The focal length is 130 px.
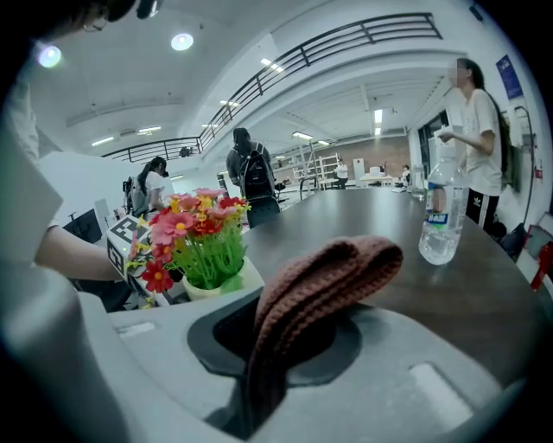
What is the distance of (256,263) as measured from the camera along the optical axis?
12.85 inches

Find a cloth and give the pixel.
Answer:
[327,275]

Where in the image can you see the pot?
(212, 286)
